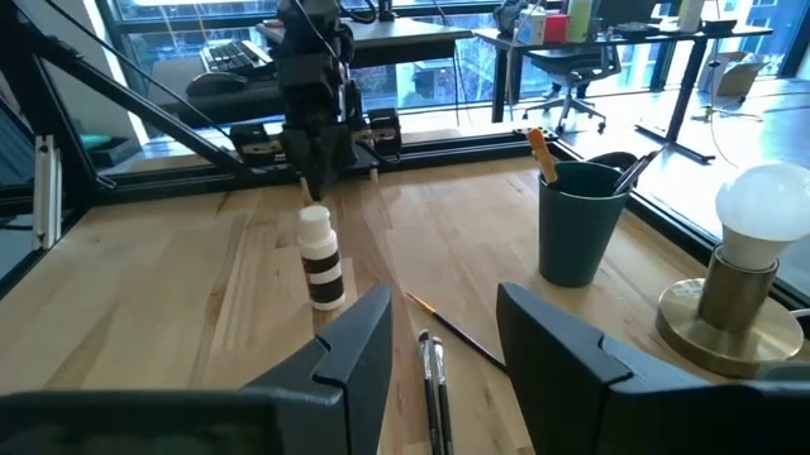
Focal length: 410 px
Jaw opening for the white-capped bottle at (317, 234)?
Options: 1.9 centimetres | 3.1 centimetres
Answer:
3.1 centimetres
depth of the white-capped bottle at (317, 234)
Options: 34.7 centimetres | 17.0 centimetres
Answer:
34.7 centimetres
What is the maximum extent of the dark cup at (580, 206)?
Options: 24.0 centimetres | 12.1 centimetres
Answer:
12.1 centimetres
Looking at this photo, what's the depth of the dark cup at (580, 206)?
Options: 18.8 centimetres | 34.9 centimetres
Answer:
34.9 centimetres
